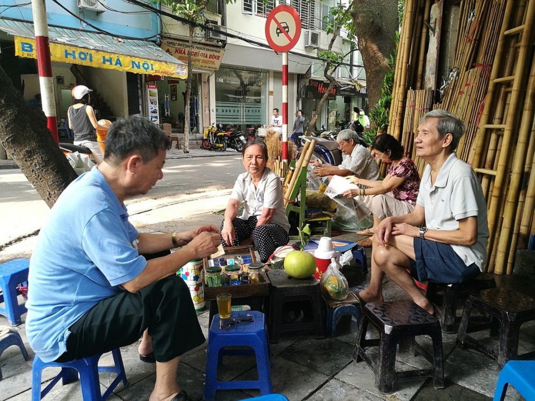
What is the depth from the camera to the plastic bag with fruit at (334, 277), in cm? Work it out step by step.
Opposite edges: (329, 264), (345, 298)
True span across the view: about 24.2 cm
Apparent span = sqrt((345 - 329)^2 + (298 - 264)^2) = 38 px
Focal length: about 390 px
Distance = focal length * true span / apparent span = 390 * 24.2 / 38 = 248.4 cm
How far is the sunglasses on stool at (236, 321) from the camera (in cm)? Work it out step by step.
Opposite edges: (219, 325), (253, 318)
True span across the view: about 17.9 cm
Apparent span = sqrt((253 - 219)^2 + (325 - 318)^2) = 35 px
Distance = focal length * true span / apparent span = 390 * 17.9 / 35 = 199.5 cm
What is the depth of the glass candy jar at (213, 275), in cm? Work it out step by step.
Opposite edges: (213, 266), (213, 287)
True span across the view: about 12.6 cm
Apparent span = 287 - 266 = 21 px
Distance = focal length * true span / apparent span = 390 * 12.6 / 21 = 234.0 cm
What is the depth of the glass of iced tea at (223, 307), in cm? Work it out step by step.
Opposite edges: (223, 293), (223, 319)
True span across the view: about 13.7 cm
Apparent span = 319 - 293 = 26 px
Distance = focal length * true span / apparent span = 390 * 13.7 / 26 = 205.5 cm
